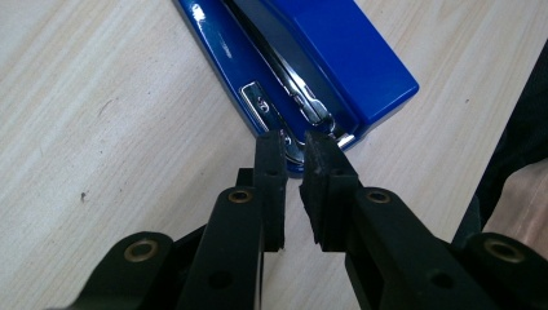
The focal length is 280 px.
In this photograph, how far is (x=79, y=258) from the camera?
11.8 cm

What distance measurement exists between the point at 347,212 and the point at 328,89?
0.041 metres

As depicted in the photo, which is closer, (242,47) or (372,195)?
(372,195)

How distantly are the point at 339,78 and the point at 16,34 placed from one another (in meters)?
0.147

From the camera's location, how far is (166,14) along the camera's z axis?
0.139 m

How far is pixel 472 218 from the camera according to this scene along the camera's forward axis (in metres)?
0.171

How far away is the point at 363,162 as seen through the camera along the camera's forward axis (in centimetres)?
14.4

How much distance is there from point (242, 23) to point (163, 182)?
0.084m

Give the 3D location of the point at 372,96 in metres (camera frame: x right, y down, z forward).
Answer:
(0.032, -0.019, 0.090)

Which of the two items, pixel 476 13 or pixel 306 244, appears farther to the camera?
pixel 476 13

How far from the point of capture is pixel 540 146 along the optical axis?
0.664 ft

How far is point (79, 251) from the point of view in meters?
0.119

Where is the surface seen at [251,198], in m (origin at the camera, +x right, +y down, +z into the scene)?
(-0.006, 0.011, 0.073)

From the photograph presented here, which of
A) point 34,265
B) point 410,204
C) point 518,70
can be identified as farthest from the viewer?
point 518,70

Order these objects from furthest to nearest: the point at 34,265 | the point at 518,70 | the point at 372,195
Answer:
1. the point at 518,70
2. the point at 34,265
3. the point at 372,195

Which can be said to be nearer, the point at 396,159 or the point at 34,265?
the point at 34,265

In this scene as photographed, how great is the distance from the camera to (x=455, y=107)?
15.7 centimetres

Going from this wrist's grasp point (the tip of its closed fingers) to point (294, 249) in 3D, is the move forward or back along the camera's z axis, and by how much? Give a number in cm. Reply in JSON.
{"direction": "forward", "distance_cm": 1.9}

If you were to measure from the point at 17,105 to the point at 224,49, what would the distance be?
9.5cm

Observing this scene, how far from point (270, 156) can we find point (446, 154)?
0.116 m

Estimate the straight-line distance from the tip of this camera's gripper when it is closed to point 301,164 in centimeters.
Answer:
1.1

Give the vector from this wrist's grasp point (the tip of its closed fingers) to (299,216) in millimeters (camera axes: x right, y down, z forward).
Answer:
(3, 22, 22)

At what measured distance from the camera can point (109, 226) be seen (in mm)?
122

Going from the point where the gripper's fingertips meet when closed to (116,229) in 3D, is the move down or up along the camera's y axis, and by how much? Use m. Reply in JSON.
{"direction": "down", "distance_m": 0.025}

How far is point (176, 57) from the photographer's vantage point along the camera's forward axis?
0.450 feet

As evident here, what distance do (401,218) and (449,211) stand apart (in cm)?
10.4

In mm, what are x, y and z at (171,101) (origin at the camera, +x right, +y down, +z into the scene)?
(-49, -26, 134)
